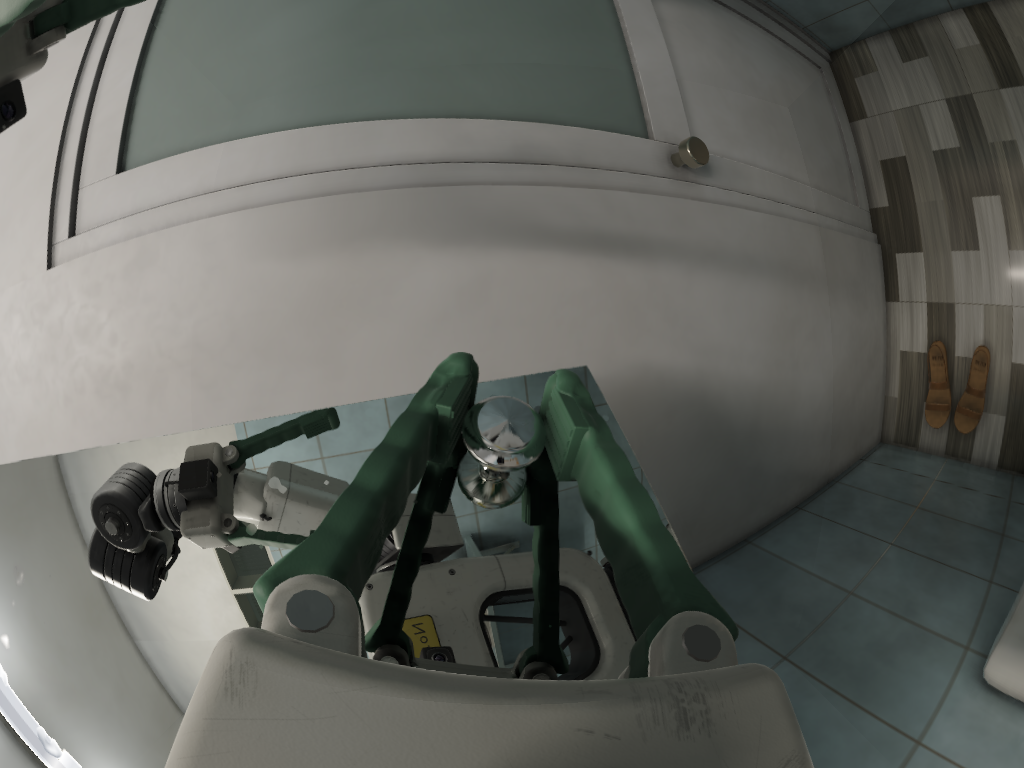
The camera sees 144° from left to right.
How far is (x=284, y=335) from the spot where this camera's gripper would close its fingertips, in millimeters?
328

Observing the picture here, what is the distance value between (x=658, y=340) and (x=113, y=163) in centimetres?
79.8

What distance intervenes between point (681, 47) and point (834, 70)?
86.9 cm

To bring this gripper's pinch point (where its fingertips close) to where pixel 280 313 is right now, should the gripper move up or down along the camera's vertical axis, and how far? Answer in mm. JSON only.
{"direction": "up", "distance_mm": 81}

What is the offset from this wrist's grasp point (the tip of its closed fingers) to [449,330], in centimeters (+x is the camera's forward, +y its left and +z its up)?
(27.6, 6.9, 6.5)

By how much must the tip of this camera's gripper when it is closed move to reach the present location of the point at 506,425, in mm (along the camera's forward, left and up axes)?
(-20, 1, -11)

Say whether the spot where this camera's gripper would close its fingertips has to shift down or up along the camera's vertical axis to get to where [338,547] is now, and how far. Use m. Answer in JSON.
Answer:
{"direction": "down", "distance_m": 0.030}

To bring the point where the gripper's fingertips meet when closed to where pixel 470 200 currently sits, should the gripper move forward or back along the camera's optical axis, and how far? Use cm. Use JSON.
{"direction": "forward", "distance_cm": 26.5}

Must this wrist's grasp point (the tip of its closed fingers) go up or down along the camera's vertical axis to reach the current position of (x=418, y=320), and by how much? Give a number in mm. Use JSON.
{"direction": "up", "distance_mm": 75}

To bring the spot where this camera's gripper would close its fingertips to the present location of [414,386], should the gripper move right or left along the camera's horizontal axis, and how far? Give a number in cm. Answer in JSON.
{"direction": "left", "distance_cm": 10.7}

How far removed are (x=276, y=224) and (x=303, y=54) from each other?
0.862ft

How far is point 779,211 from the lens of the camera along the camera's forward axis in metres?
0.651

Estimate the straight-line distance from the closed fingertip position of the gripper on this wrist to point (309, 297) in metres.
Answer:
0.322

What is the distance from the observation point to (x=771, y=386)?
26.23 inches

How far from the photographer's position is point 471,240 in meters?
0.449

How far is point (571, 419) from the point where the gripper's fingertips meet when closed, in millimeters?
41

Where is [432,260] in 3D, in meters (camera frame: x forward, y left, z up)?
(0.436, 0.089, 0.138)

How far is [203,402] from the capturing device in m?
0.363

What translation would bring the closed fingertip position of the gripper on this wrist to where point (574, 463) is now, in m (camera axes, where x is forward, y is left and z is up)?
(-0.031, -0.024, -0.024)

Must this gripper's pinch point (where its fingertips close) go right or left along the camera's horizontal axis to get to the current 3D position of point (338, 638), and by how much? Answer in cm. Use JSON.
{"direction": "left", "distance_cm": 2.8}
